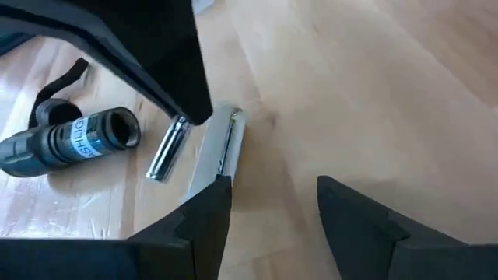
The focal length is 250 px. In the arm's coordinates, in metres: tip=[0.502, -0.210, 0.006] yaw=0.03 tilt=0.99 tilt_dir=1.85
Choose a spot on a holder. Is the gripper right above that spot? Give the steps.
Holder: pixel (220, 148)
Going straight down, the gripper lands at: (279, 192)
Error right in the image ≈ -0.029 m
Error up in the image ≈ 0.029 m
Image right, in the arm's axes = (cos(yaw), sin(yaw)) = (cos(0.03), sin(0.03)) = (1.000, 0.030)
Image up, in the arm's axes = (-sin(yaw), cos(yaw)) = (-0.030, 1.000)
Move = error right × image right + error up × image up = -0.029 × (1.000, 0.030) + 0.029 × (-0.030, 1.000) = (-0.030, 0.028) m
Goal = tip + move = (0.502, -0.210) + (-0.030, 0.028) = (0.472, -0.182) m
Distance to move = √((-0.030)² + 0.028²) = 0.041 m
Lined up (within 0.02 m)? 0.041 ≥ 0.02, so no
